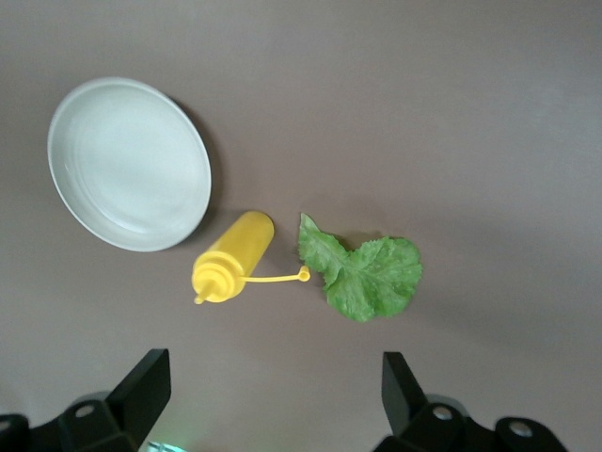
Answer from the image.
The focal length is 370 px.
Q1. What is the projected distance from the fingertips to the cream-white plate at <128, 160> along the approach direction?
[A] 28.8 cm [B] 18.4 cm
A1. A

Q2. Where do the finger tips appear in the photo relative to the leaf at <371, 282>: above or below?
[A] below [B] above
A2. A

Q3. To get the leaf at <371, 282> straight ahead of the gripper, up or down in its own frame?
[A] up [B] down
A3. B

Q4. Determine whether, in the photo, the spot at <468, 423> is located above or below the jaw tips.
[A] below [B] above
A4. A

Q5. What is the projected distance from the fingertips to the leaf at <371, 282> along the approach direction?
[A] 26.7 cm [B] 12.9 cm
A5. A

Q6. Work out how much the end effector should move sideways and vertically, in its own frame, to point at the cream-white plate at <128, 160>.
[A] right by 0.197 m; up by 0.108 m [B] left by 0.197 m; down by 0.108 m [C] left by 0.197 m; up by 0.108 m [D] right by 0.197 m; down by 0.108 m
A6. C

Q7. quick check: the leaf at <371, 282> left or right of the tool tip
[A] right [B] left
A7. A

